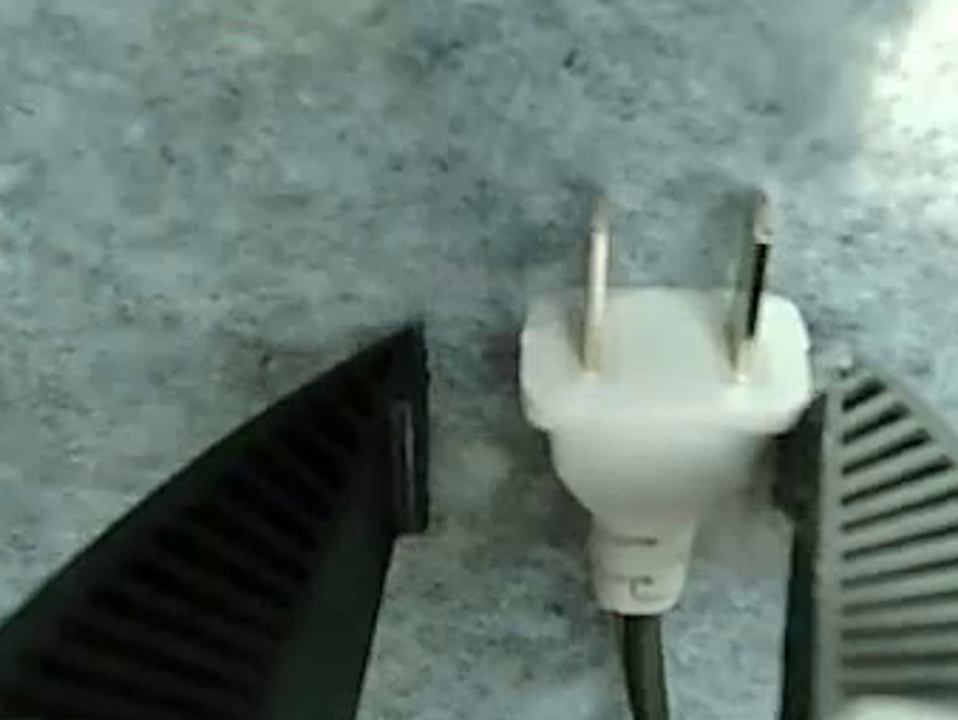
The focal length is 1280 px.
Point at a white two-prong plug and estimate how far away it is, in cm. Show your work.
Pixel: (658, 389)
Edge pixels: (548, 433), (805, 353)
Apparent size = sqrt((805 - 548)**2 + (433 - 353)**2) = 269 px
Real size ~ 2.5 cm
Distance from the camera = focal length * real size / apparent size = 1280 * 2.5 / 269 = 11.9 cm
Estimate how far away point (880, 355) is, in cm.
12.9
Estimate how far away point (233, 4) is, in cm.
11.2
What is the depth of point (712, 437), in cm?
11.8
